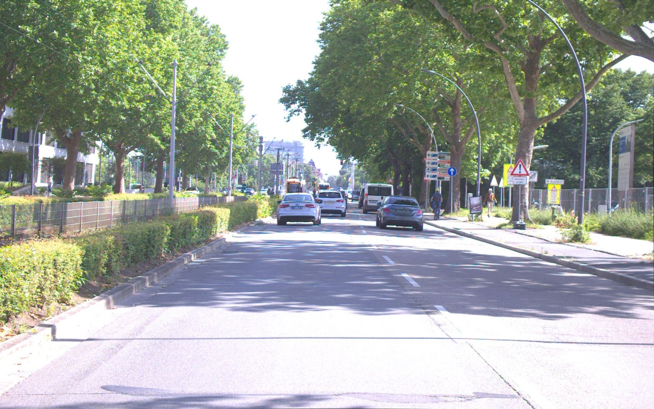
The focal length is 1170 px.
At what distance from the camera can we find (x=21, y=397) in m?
8.77

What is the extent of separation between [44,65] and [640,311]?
60.8 m

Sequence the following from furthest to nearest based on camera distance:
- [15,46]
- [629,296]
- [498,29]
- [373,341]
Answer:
[15,46]
[498,29]
[629,296]
[373,341]

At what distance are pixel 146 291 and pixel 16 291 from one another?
6032mm

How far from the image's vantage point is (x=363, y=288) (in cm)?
1888

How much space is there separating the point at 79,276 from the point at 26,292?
9.66 ft

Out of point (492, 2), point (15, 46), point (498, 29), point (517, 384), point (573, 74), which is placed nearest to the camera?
point (517, 384)

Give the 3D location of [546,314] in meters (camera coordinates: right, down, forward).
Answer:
(3.00, 1.53, 15.84)

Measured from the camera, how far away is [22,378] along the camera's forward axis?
969 cm

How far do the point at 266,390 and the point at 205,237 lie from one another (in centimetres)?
1899

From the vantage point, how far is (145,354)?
36.4 feet

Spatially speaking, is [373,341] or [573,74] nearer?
[373,341]

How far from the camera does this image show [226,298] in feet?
54.6

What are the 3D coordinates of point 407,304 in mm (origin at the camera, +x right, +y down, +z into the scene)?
(1147, 1434, 16228)

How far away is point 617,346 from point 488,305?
157 inches

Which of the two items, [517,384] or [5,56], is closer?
[517,384]

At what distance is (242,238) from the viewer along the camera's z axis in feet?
119

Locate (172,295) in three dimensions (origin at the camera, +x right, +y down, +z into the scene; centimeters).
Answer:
(-224, 139, 1723)

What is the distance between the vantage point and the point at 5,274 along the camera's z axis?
1057 centimetres

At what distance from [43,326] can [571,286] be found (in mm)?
12005

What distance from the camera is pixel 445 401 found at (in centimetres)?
885

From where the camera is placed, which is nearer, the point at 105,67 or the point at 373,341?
the point at 373,341

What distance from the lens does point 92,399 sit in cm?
871
